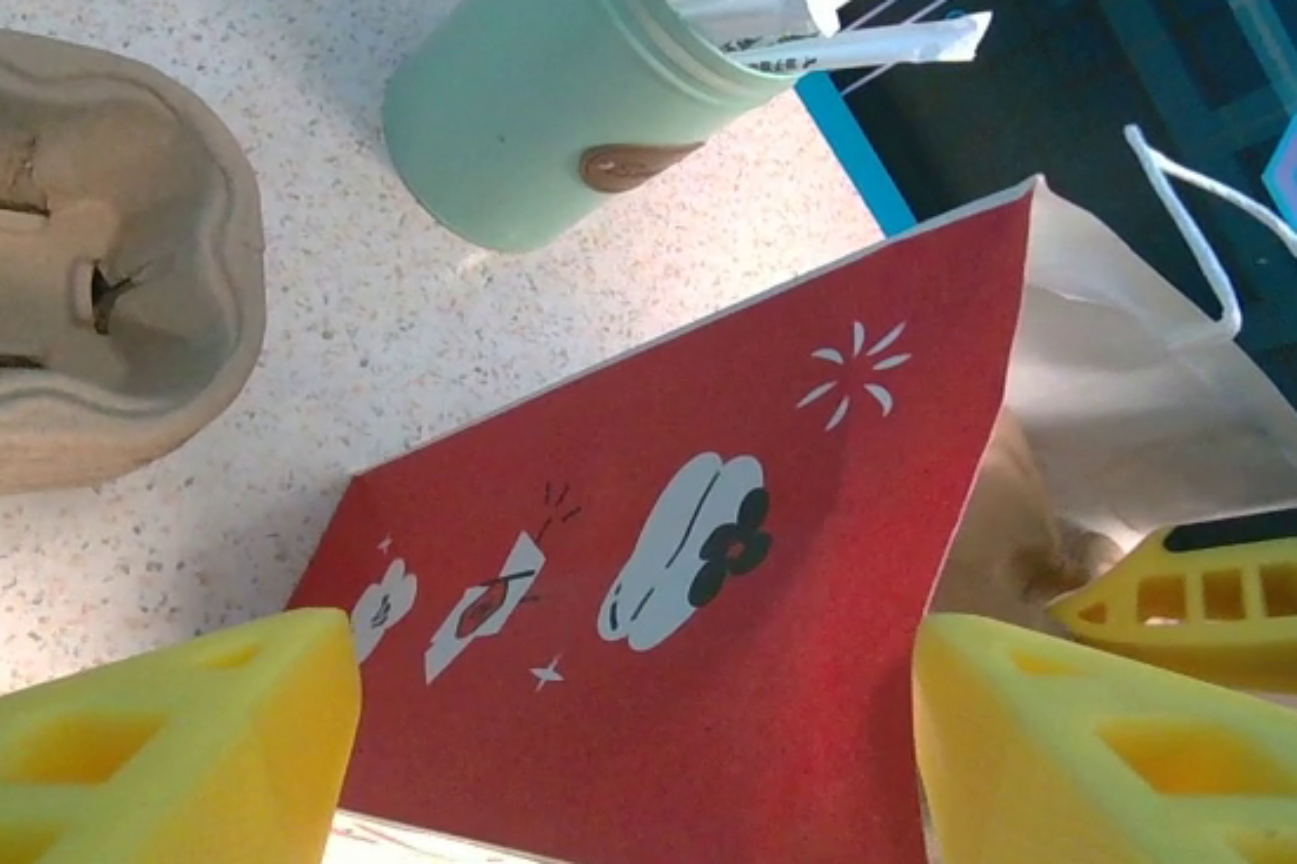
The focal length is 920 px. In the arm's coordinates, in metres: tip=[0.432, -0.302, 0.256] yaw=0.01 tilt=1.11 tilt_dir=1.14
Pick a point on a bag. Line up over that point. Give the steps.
Bag: at (636, 599)
Spot straight below the gripper: (93, 732)
Offset right in the picture ≈ 0.024 m
Offset up in the picture ≈ 0.013 m
Picture right, in the arm's axes = (cos(yaw), sin(yaw)) = (cos(0.01), sin(0.01)) = (1.000, 0.010)
Picture up, in the arm's axes = (-sin(yaw), cos(yaw)) = (-0.010, 1.000)
Move = offset right × picture right + offset up × picture up = 0.024 × (1.000, 0.010) + 0.013 × (-0.010, 1.000) = (0.024, 0.013) m
New position = tip + move = (0.432, -0.302) + (0.024, 0.013) = (0.456, -0.289) m
Distance to move = √(0.024² + 0.013²) = 0.027 m
Lined up to begin with (within 0.02 m)? 0.027 ≥ 0.02, so no
